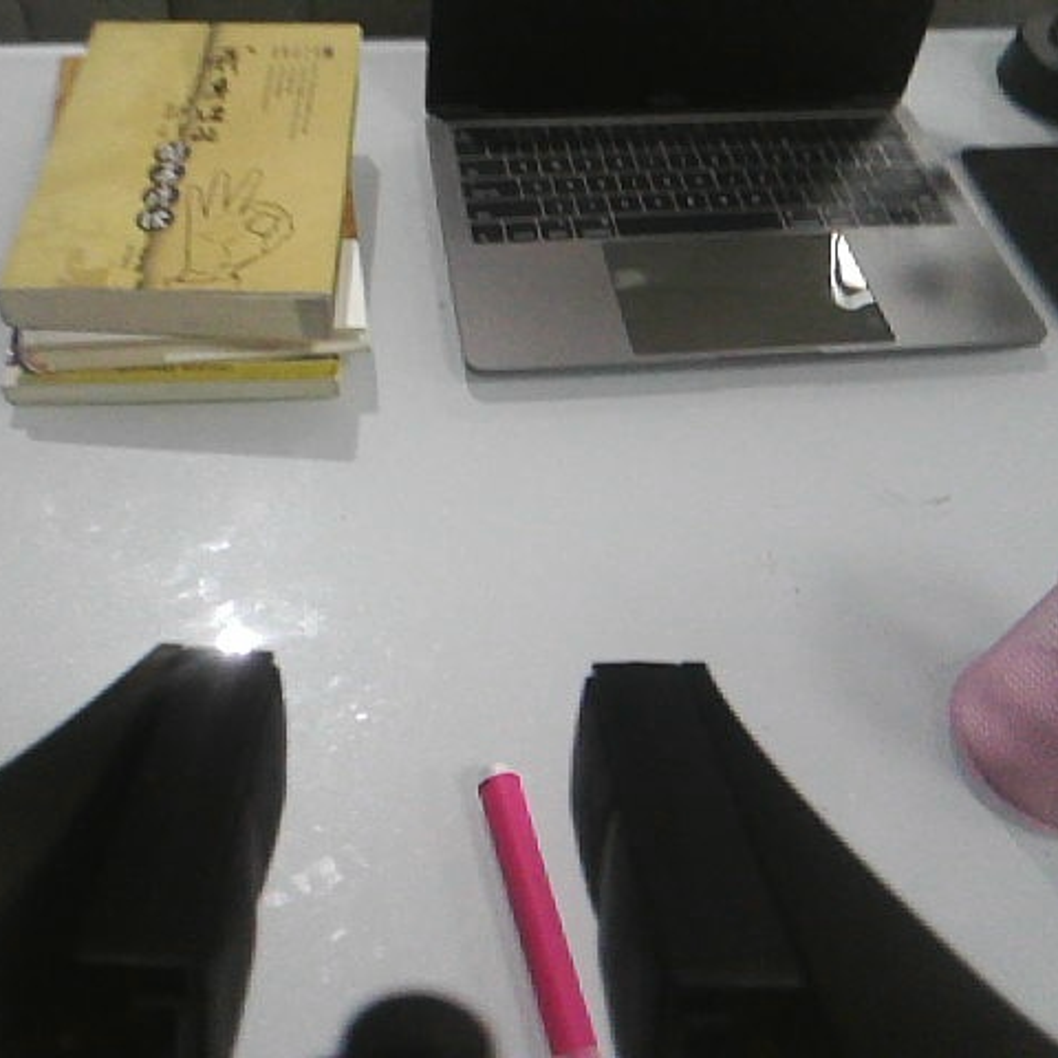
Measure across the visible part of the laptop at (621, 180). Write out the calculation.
True span ≈ 29.8 cm
Opposite edges: (435, 187), (944, 168)
Span in the image = √((944 − 435)² + (187 − 168)²) = 509 px
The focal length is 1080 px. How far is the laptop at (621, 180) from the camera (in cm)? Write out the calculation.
Depth = focal length × true span ÷ span in the image = 1080 × 29.8 ÷ 509 = 63.2 cm
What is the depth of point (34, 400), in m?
0.502
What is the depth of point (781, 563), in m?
0.476
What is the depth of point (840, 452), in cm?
51.4
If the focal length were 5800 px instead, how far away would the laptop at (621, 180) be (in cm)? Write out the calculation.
Depth = focal length × true span ÷ span in the image = 5800 × 29.8 ÷ 509 = 339.6 cm
